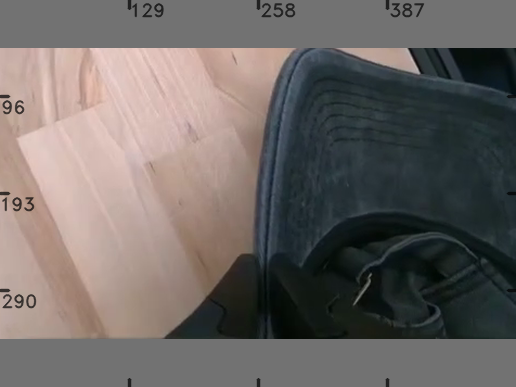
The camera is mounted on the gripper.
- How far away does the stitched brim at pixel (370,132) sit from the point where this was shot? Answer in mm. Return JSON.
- {"value_mm": 188}
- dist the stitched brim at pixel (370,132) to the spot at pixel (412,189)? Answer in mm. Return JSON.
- {"value_mm": 37}
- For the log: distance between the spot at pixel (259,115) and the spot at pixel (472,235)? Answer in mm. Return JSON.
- {"value_mm": 128}
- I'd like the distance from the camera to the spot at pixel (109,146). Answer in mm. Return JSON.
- {"value_mm": 167}
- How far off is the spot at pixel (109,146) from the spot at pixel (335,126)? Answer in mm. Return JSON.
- {"value_mm": 112}
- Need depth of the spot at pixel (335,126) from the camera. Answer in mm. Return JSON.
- {"value_mm": 181}
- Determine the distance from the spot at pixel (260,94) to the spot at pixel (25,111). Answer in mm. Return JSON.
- {"value_mm": 115}
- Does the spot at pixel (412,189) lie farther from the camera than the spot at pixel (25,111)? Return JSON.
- {"value": true}
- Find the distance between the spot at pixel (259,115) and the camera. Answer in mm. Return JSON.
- {"value_mm": 186}
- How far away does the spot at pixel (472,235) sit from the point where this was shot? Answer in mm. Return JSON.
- {"value_mm": 190}
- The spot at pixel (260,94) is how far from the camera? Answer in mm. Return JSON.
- {"value_mm": 188}
